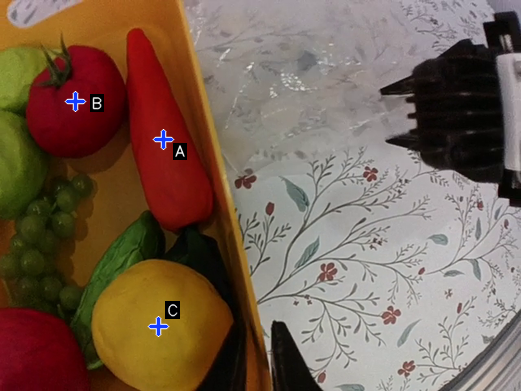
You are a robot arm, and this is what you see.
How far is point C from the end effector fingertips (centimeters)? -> Distance is 4.4 cm.
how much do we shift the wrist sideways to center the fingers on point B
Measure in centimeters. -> For point B: 10.9 cm to the left.
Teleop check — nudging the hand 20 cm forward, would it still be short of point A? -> No
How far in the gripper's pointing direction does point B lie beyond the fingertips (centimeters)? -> Around 8.3 cm to go.
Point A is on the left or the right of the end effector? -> Left.
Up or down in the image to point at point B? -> That's a move up.
